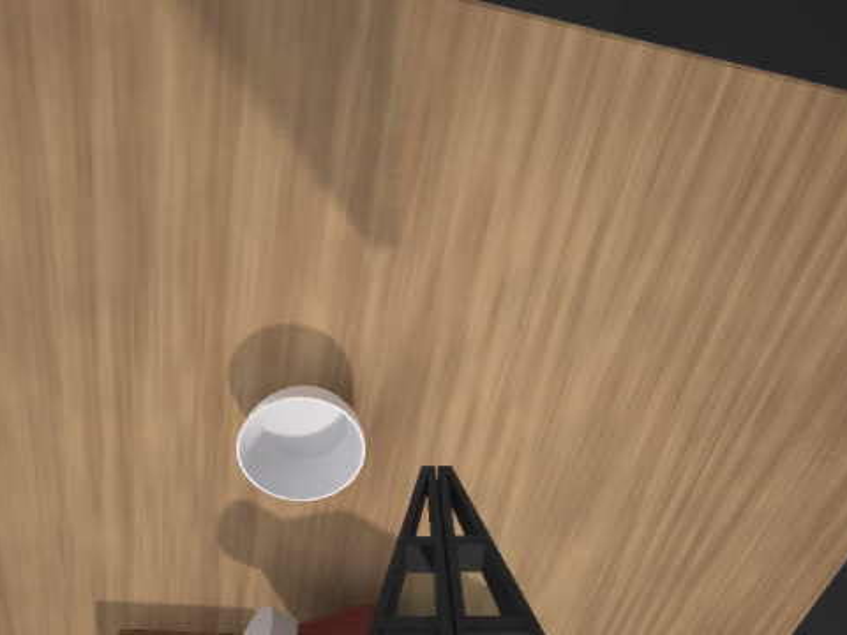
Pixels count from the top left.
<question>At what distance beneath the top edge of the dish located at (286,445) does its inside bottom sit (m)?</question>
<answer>0.018 metres</answer>
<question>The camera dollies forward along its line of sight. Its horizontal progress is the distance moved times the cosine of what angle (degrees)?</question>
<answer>66 deg</answer>
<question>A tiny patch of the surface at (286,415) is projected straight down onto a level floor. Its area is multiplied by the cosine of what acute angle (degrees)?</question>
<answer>0 deg</answer>
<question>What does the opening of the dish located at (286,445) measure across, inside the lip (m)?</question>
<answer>0.048 metres</answer>
